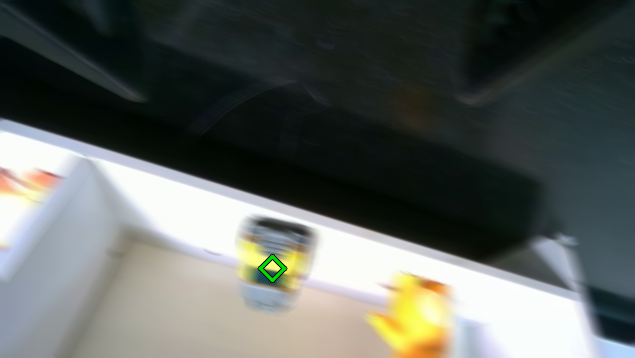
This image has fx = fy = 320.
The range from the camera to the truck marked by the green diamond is 11.5 inches.
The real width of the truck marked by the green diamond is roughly 2.2 inches.
